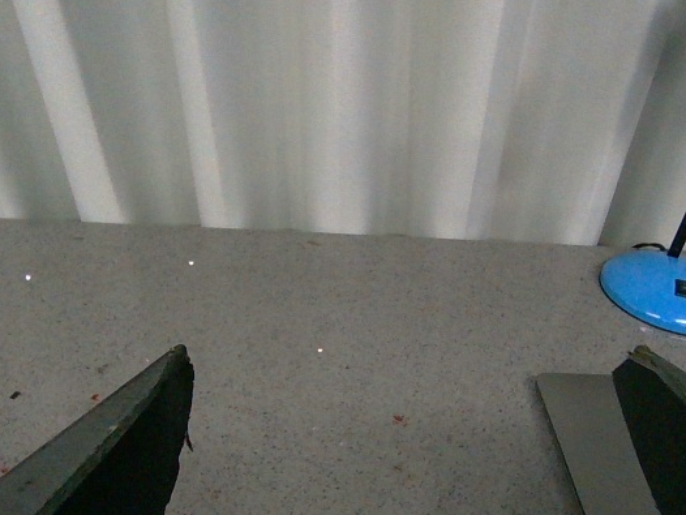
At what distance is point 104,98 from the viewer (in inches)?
22.95

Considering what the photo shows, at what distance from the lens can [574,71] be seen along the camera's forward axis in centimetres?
55.6

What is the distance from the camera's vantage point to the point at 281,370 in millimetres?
447

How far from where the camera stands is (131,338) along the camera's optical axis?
1.572ft

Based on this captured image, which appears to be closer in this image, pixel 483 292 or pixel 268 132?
pixel 483 292

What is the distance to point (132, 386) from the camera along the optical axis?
0.275 feet

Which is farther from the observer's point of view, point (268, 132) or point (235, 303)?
point (268, 132)

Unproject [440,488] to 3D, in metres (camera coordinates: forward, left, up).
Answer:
(0.354, -0.067, -0.158)

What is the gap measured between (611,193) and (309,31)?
1.290ft

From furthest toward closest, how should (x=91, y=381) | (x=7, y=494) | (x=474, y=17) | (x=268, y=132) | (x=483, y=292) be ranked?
1. (x=268, y=132)
2. (x=483, y=292)
3. (x=474, y=17)
4. (x=91, y=381)
5. (x=7, y=494)

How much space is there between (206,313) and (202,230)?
0.555 feet

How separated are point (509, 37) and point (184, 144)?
0.377 meters

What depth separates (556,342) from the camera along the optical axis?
1.595ft

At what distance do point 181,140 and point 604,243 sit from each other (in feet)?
1.791

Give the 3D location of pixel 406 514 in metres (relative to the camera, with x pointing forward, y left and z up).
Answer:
(0.337, -0.041, -0.167)

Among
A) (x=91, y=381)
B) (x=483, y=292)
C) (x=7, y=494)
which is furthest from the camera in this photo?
(x=483, y=292)

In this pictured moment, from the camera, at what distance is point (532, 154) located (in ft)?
2.103

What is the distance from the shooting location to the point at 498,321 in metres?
0.510

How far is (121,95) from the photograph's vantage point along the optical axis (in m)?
0.593

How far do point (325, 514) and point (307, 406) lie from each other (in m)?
0.093

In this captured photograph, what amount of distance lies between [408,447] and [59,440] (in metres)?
0.341

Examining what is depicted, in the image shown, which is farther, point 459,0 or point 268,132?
point 268,132

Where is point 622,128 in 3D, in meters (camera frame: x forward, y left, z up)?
(0.554, -0.305, 0.141)
